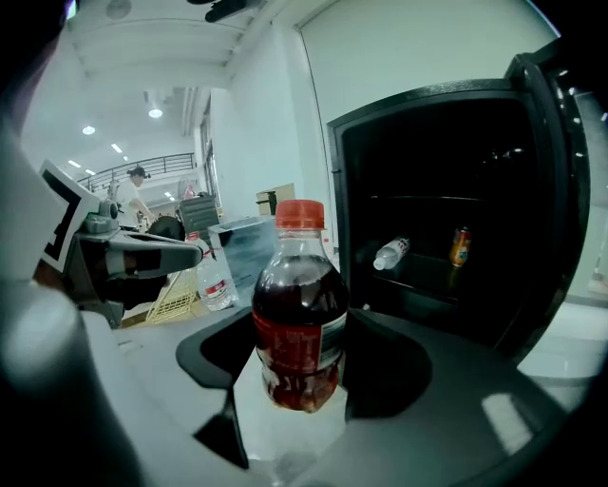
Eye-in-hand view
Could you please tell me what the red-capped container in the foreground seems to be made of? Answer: Clear plastic
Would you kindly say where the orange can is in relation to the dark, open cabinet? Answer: Inside it, on a shelf
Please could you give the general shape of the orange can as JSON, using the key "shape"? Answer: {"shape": "cylindrical"}
Answer this for the image: the soda bottle at pixel x=298, y=313 closer to the camera than the spot at x=246, y=164? Answer: Yep
